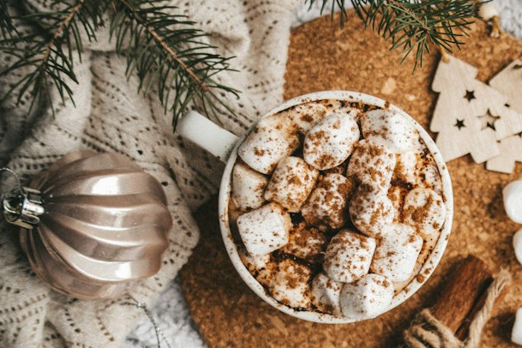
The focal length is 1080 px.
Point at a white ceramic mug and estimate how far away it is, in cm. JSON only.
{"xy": [230, 153], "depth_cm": 42.7}
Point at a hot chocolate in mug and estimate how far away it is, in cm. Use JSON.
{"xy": [329, 203], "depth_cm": 42.4}
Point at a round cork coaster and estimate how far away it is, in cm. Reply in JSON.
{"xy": [479, 228], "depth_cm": 48.0}
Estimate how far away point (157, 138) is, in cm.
46.2
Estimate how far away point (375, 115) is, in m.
0.426
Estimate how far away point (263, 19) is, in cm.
46.8
